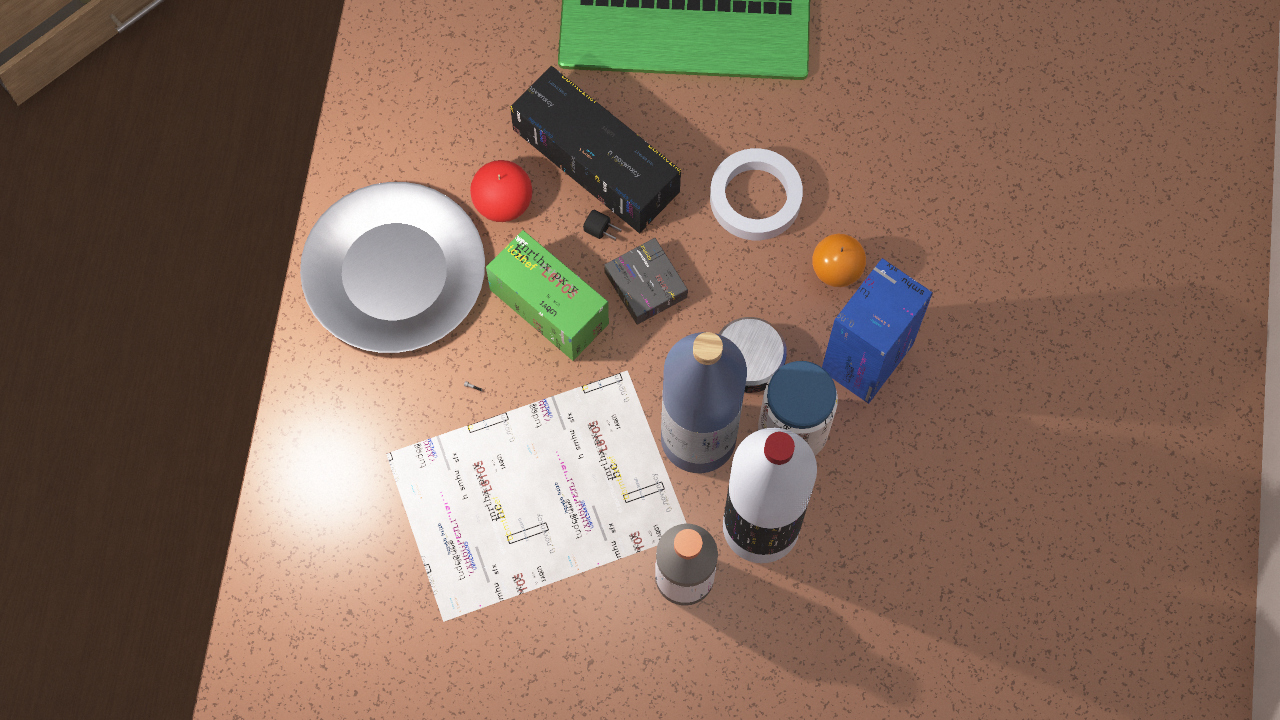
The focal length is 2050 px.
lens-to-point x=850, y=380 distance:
2.37 m.
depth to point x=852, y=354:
2.29 m.
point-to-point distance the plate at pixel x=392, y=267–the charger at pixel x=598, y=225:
0.25 m.
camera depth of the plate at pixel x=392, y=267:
2.44 m.
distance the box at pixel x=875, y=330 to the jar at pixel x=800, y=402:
0.11 m.
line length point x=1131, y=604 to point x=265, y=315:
1.58 m.
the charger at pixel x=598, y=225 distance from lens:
2.44 m.
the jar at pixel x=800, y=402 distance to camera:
2.25 m.
